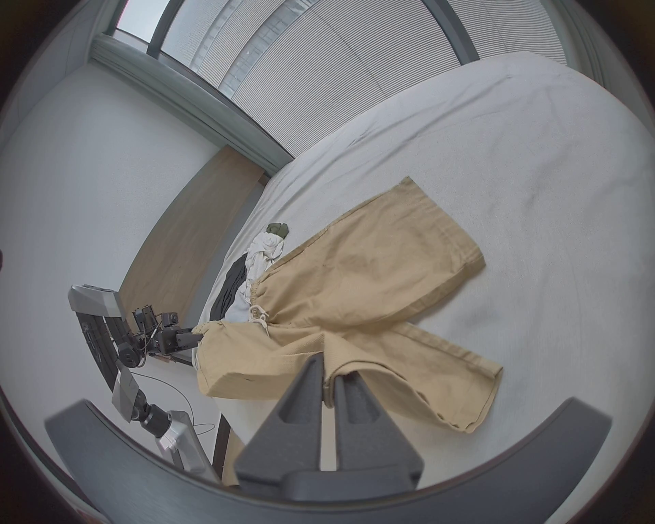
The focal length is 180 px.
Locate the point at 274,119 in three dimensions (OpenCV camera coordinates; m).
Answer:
(-0.381, -1.036, 1.040)

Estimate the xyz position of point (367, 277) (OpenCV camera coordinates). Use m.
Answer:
(0.062, 0.022, 0.264)

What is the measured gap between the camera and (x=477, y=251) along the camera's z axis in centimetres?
15.8

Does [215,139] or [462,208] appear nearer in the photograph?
[462,208]

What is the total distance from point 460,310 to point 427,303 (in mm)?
38

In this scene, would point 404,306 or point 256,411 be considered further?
point 256,411

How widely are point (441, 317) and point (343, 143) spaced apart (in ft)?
2.537

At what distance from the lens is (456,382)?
5.17 inches

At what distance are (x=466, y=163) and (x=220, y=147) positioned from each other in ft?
5.178

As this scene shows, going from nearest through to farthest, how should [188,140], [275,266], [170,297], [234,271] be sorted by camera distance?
[275,266] → [234,271] → [170,297] → [188,140]

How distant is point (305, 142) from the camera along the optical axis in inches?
45.55

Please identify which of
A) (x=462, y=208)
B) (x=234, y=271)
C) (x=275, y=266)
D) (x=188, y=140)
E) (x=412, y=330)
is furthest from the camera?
(x=188, y=140)

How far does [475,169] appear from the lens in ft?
0.720

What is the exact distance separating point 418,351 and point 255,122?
1.602 metres

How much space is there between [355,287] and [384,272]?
49 millimetres

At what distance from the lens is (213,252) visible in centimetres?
95.7

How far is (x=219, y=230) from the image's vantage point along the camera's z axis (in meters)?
1.003

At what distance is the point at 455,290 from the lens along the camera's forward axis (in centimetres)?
17.6

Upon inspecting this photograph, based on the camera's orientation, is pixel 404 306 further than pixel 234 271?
No

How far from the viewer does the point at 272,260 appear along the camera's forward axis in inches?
21.30

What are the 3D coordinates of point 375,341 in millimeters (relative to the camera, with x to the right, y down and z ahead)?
(62, 101, 212)

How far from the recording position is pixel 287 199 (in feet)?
2.450

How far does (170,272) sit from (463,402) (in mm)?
1182
